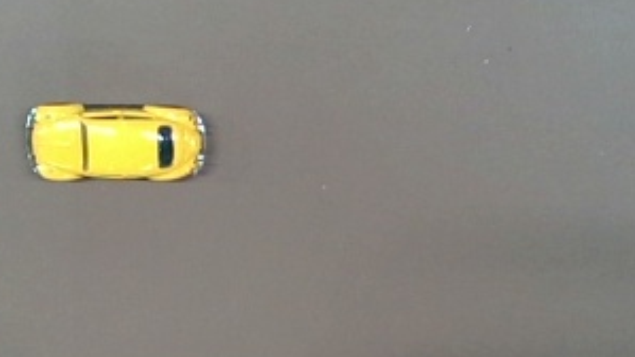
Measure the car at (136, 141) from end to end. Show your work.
Real span: about 11.1 cm
Endpoints: (26, 141), (204, 141)
Apparent span = 204 - 26 = 178 px
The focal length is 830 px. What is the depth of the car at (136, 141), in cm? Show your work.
Depth = focal length * real span / apparent span = 830 * 11.1 / 178 = 51.8 cm
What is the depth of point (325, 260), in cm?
55.3
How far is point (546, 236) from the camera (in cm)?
54.6
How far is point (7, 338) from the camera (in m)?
0.572
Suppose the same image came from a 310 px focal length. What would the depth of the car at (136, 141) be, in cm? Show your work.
Depth = focal length * real span / apparent span = 310 * 11.1 / 178 = 19.3 cm
